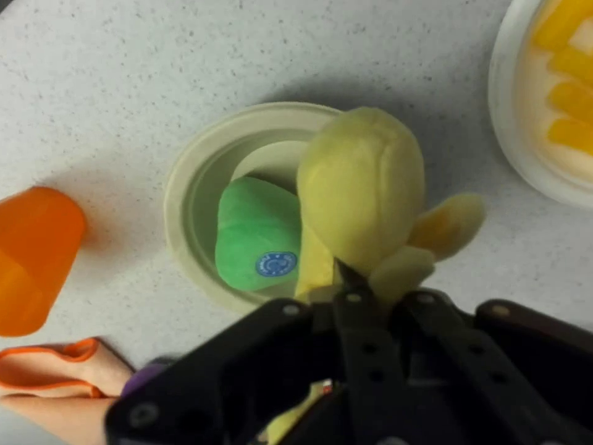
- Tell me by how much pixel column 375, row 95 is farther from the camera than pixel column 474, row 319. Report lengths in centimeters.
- 13.6 centimeters.
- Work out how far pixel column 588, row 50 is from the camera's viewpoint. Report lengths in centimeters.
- 23.5 centimeters.
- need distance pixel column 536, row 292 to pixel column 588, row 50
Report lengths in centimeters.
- 16.5 centimeters.
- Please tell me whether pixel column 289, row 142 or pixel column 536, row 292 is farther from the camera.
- Pixel column 536, row 292.
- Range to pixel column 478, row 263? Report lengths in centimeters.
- 31.7 centimeters.
